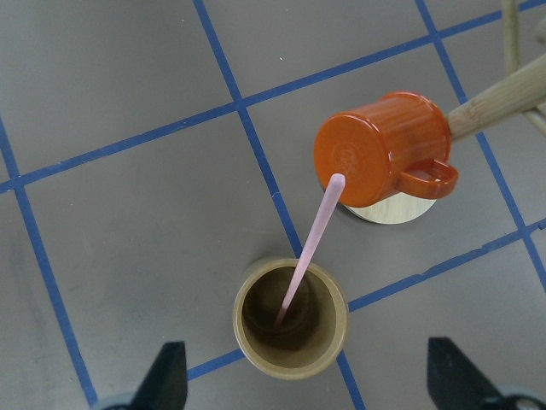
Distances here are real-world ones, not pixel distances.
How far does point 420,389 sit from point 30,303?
39.4 centimetres

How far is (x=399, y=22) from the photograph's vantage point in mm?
441

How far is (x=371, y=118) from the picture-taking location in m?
0.252

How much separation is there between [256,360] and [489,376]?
0.920 ft

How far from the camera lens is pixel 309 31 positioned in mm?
431

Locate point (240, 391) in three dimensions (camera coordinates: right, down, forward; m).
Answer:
(-0.034, 0.182, 0.388)

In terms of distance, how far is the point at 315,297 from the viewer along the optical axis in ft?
1.209

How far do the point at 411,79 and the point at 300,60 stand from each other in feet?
0.405

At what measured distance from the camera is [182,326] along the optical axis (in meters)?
0.389

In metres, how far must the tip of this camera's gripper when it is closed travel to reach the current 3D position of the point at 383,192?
0.127

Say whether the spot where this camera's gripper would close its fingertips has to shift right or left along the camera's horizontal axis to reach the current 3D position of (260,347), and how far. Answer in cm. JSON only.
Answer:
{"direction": "left", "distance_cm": 2.3}

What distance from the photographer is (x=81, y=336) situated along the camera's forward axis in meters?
0.381

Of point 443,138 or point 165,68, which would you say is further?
point 165,68

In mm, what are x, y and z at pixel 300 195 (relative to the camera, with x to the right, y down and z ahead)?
(27, -10, 412)

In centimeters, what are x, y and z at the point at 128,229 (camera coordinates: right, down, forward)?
(-14.6, 2.4, 39.5)

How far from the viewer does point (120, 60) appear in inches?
16.22

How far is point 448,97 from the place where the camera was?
436 mm

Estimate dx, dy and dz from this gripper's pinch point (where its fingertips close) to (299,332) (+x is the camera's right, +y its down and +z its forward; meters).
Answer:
(0.010, 0.060, 0.205)

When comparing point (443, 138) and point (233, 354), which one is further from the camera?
point (233, 354)

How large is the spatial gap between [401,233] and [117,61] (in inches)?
13.64

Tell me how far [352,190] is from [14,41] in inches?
15.10

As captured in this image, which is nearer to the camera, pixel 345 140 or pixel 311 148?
pixel 345 140

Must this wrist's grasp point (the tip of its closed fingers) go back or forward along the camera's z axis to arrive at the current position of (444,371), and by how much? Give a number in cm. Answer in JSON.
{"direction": "back", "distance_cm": 2.9}

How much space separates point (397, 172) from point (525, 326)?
0.292m

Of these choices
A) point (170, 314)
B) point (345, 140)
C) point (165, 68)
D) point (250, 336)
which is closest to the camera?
point (345, 140)

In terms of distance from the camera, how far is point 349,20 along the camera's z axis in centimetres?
43.6

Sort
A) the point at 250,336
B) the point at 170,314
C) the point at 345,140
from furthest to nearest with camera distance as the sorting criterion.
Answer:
the point at 170,314
the point at 250,336
the point at 345,140
